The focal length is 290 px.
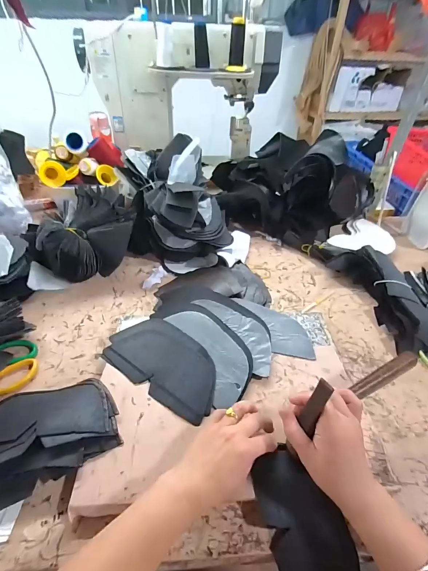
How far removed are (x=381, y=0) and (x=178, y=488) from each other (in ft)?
8.10

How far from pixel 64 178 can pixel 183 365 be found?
599 millimetres

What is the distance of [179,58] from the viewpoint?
2.602 ft

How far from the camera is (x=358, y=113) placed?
72.75 inches

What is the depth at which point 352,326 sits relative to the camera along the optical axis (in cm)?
57.3

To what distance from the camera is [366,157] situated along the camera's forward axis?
1121mm

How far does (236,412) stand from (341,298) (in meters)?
0.39

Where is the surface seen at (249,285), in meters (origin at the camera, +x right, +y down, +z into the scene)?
(0.074, 0.000, 0.600)

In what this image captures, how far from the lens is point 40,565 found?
310mm

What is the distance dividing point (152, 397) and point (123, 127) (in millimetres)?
860

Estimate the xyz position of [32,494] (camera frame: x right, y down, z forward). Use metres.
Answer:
(-0.225, 0.259, 0.354)

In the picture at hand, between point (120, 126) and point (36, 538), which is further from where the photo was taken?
point (120, 126)

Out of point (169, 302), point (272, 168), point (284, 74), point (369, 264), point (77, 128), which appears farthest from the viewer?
point (284, 74)

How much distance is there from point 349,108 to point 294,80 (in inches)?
15.72

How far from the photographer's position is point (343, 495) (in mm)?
293

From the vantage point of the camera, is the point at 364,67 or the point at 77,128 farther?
the point at 364,67

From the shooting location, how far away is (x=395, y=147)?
0.76 m

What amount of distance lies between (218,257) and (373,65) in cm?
185.9

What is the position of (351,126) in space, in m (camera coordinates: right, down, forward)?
(0.897, -1.038, 1.871)

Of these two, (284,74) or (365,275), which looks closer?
(365,275)

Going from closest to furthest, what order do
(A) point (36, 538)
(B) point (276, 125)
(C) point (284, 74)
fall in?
(A) point (36, 538) → (C) point (284, 74) → (B) point (276, 125)

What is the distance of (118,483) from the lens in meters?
0.35

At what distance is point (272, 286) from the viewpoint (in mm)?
656
